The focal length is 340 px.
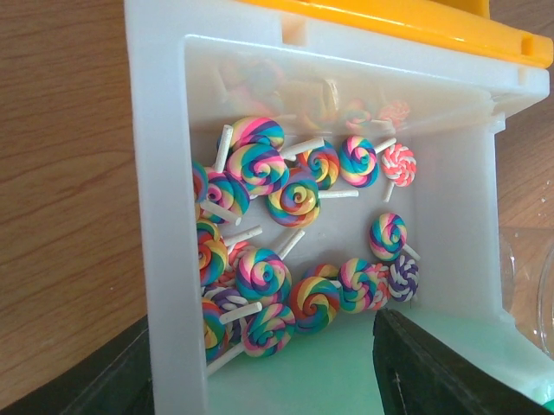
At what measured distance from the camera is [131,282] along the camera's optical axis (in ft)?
0.44

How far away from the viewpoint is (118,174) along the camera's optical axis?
132 millimetres

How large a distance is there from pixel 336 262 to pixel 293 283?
0.03 meters

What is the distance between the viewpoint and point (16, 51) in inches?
4.63

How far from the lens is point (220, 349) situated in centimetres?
13.0

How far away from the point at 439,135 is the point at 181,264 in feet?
0.54

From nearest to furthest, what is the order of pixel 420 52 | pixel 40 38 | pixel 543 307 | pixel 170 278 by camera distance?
pixel 170 278
pixel 420 52
pixel 40 38
pixel 543 307

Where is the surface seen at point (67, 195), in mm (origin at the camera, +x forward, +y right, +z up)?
(124, -76, 5)

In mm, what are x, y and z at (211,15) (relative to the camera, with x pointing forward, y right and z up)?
(69, -13, 40)

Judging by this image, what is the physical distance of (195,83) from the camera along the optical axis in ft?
0.30

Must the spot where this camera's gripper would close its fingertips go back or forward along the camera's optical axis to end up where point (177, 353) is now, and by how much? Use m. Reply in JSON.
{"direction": "back", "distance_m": 0.029}

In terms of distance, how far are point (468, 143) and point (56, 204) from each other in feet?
0.61

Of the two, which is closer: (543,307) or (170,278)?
(170,278)

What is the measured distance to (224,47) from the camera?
0.07 meters

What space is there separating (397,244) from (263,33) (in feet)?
0.46

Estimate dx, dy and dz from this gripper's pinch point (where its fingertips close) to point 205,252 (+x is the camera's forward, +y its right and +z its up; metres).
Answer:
(0.037, -0.027, 0.018)

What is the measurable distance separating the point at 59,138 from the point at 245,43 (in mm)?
89

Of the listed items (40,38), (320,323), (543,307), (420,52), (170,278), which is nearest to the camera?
(170,278)

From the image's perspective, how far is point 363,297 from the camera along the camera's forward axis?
165mm

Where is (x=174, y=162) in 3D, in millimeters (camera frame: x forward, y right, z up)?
(65, -19, 9)

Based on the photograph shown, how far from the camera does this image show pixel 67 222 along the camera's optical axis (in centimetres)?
12.4

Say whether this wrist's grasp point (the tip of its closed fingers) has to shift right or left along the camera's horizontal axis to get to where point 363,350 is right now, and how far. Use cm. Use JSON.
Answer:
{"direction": "right", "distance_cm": 3.7}

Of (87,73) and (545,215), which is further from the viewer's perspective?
(545,215)

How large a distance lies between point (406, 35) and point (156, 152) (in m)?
0.07

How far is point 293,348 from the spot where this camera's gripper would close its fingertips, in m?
0.06

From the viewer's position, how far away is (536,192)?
259 mm

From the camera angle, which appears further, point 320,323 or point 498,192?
point 498,192
